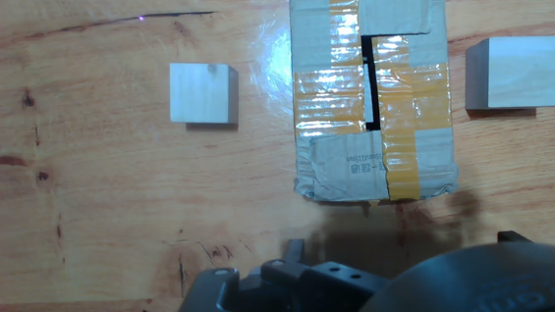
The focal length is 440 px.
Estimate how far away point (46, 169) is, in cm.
42.8
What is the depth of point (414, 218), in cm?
42.9
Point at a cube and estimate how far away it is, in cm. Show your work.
Location: (514, 65)
Edges: (514, 36), (514, 107)
Size in pixels = 107 - 36 = 71 px
True size ~ 5.8 cm
Depth = focal length * true size / size in pixels = 440 * 5.8 / 71 = 35.9 cm
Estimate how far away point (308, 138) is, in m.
0.311
